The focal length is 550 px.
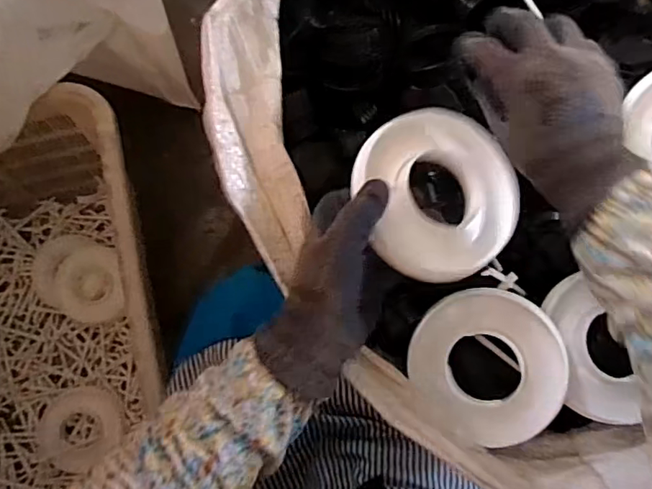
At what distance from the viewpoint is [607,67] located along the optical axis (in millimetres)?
368

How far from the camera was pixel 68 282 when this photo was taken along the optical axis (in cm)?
93.3

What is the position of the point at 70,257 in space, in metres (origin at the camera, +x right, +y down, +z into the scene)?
(-0.430, 0.022, 0.934)

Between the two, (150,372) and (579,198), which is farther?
(150,372)

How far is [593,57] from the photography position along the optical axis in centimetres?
36.6

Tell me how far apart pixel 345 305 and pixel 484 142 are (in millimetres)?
183

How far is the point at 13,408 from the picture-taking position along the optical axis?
90.3 centimetres

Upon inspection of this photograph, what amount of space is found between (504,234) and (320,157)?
168mm

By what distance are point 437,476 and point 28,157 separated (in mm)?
765

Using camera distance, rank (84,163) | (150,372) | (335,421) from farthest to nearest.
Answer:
(84,163), (150,372), (335,421)

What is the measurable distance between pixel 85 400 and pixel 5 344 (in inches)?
6.76

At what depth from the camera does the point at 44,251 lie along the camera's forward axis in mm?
967

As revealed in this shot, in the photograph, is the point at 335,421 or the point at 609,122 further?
the point at 335,421

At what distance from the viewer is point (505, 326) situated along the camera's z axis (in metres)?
0.466

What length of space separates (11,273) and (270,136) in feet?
2.408

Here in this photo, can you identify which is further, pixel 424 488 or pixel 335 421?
pixel 335 421

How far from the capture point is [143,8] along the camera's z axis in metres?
0.885

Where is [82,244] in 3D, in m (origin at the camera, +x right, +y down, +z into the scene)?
(-0.418, 0.001, 0.951)

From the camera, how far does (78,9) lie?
2.621 feet

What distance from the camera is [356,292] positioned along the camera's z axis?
378 mm

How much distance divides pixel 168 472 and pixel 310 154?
272mm

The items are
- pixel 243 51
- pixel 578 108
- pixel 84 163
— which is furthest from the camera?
pixel 84 163

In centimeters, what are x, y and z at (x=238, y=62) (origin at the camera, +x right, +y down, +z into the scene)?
(-7.1, -14.7, 44.8)
